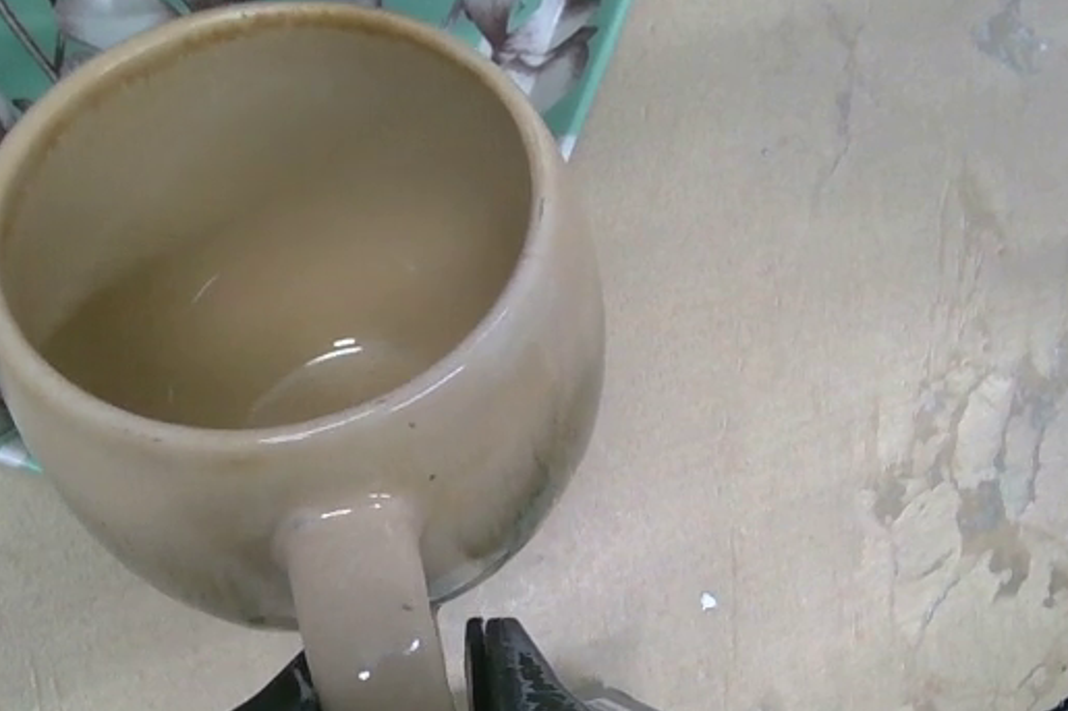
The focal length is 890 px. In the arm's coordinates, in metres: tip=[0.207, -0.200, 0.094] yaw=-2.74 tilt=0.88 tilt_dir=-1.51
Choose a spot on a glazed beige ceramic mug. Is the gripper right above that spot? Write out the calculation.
Glazed beige ceramic mug: pixel (287, 291)
Spot straight below the gripper: (316, 581)
Error right in the picture ≈ -0.020 m
Error up in the picture ≈ 0.058 m
Picture right, in the arm's axes = (cos(yaw), sin(yaw)) = (cos(-2.74), sin(-2.74)) = (-0.920, -0.391)
Picture up, in the arm's axes = (-sin(yaw), cos(yaw)) = (0.391, -0.920)
Move = error right * picture right + error up * picture up = -0.020 * (-0.920, -0.391) + 0.058 * (0.391, -0.920) = (0.041, -0.046) m
Target = tip + move = (0.207, -0.200) + (0.041, -0.046) = (0.248, -0.246) m
Distance to move = sqrt(0.041^2 + (-0.046)^2) = 0.062 m
Lined up (within 0.02 m)? 0.062 >= 0.02, so no
